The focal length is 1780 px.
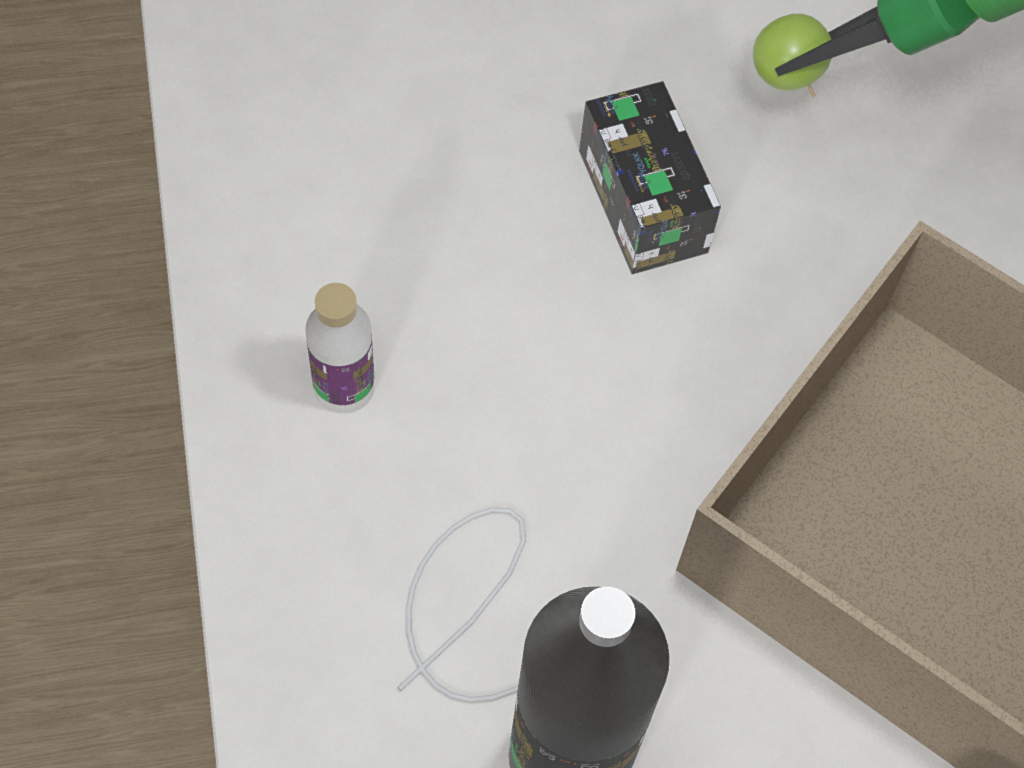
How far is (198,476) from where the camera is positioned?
53.45 inches

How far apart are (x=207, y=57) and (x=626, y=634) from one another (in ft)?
2.484

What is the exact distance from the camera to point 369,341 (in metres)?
1.315

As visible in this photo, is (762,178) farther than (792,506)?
Yes

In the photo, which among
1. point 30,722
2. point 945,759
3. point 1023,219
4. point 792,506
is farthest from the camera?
point 30,722

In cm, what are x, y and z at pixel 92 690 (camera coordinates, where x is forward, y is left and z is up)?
(211.5, 50.0, -36.5)

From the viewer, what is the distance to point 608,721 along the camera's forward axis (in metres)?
1.042

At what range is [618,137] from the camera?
1.424 m

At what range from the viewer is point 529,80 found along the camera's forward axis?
1.535m

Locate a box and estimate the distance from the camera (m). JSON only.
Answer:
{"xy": [648, 177], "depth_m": 1.408}

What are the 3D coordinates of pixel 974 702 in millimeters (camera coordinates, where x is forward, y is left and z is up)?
(1178, -307, -211)

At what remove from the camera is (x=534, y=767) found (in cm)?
117.5

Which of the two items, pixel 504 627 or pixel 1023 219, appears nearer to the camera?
pixel 504 627

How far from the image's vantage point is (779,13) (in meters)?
1.579

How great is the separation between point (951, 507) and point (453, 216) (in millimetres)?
464

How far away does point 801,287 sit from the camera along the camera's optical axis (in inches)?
57.23

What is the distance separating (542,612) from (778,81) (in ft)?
1.692

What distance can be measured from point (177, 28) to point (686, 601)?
66.9 cm
